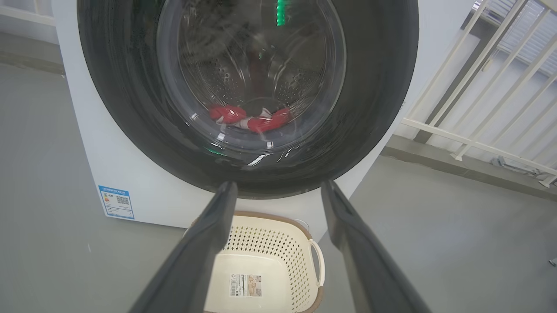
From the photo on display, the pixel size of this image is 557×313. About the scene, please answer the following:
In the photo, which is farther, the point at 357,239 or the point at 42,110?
the point at 42,110

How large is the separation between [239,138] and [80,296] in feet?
1.563

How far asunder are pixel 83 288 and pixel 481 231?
1.572 metres

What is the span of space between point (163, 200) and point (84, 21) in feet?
1.246

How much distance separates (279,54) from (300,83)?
0.220 ft

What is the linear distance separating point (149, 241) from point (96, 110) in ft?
1.171

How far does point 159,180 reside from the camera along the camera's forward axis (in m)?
0.477

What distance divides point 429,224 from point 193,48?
3.739ft

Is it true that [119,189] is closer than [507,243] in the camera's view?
Yes

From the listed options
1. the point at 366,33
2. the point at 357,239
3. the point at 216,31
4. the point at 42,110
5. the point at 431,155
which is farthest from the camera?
the point at 431,155

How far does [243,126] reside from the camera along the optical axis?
49.0 centimetres

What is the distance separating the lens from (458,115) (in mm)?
1406

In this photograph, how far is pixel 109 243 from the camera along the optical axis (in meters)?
0.526

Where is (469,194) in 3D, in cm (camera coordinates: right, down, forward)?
(124.3, 17.1, 133.2)

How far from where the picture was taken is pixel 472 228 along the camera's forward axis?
40.51 inches

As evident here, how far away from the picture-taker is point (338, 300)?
1.892 ft

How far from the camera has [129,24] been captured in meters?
0.289

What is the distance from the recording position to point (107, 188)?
486mm

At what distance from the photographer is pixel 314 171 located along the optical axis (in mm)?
420

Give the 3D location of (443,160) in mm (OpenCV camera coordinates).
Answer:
(1154, -53, 1449)

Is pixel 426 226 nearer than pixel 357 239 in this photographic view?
No

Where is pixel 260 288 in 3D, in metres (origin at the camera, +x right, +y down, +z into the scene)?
(-0.047, 0.312, 0.540)

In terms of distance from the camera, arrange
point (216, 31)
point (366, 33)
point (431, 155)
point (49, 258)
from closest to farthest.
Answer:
1. point (366, 33)
2. point (216, 31)
3. point (49, 258)
4. point (431, 155)
